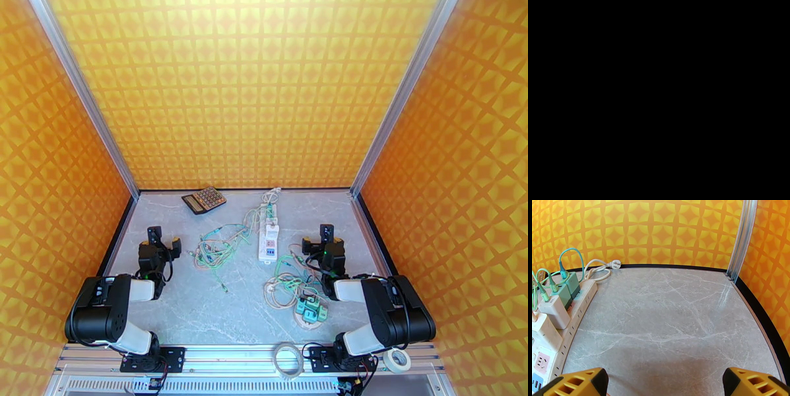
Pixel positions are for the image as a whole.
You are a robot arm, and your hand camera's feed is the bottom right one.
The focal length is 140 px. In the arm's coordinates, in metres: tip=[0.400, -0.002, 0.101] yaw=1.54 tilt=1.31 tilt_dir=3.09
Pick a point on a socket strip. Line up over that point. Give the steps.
Socket strip: pixel (577, 308)
Spot straight below the gripper: (660, 393)
Error right in the image ~ -0.165 m
Error up in the image ~ 0.125 m
Image right, in the arm's axes = (cos(yaw), sin(yaw)) = (cos(1.54), sin(1.54)) = (0.031, 1.000)
Image up, in the arm's axes = (-sin(yaw), cos(yaw)) = (-1.000, 0.031)
Move = error right * image right + error up * image up = -0.165 * (0.031, 1.000) + 0.125 * (-1.000, 0.031) = (-0.130, -0.161) m
New position = tip + move = (0.400, -0.002) + (-0.130, -0.161) = (0.270, -0.163) m
Distance to move = sqrt((-0.130)**2 + (-0.161)**2) = 0.207 m
Lined up to begin with (within 0.02 m)? 0.207 >= 0.02, so no
